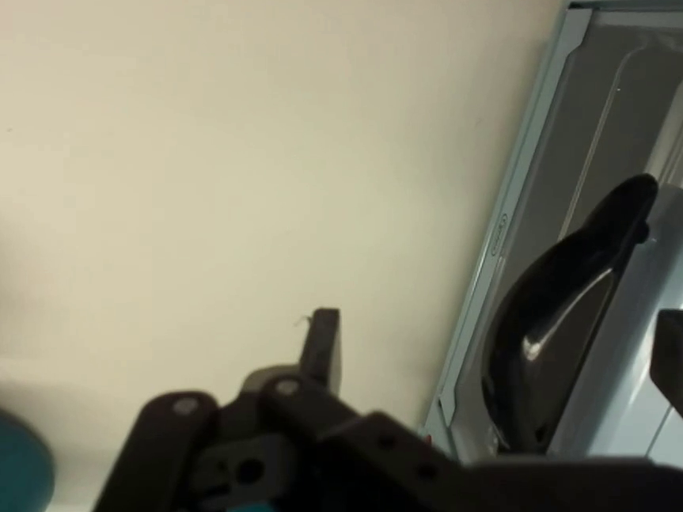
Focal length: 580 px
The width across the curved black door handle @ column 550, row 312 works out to three centimetres.
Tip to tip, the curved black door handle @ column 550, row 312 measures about ten centimetres.
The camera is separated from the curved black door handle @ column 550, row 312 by twenty-one centimetres.
